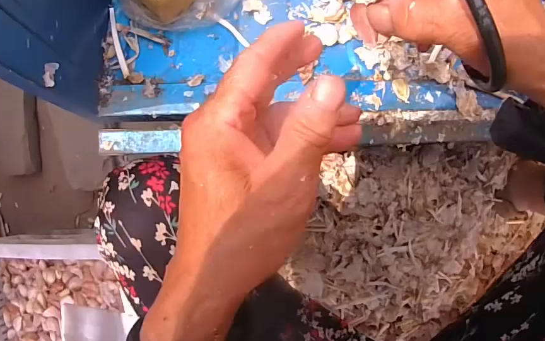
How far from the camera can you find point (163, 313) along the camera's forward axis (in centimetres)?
17.5

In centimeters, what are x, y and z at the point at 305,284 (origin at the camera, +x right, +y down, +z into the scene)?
(5.2, 19.0, 62.5)

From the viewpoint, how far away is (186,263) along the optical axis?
0.573 ft

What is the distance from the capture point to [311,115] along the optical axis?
0.17m

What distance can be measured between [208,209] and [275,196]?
0.096ft

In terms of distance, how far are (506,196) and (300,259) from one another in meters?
0.38

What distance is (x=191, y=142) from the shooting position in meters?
0.17

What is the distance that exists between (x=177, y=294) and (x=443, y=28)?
0.584 ft

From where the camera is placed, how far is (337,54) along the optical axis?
0.32 metres

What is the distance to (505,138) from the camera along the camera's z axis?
22.6 cm

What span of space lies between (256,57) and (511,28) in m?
0.13

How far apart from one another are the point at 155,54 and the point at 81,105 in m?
0.08

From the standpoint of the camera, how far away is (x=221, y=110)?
0.17 meters

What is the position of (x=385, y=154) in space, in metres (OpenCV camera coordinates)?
(0.162, -0.021, 0.541)

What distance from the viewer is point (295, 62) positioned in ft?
0.69

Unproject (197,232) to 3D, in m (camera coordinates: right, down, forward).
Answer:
(-0.033, 0.028, 0.170)

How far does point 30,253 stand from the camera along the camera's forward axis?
0.41 m
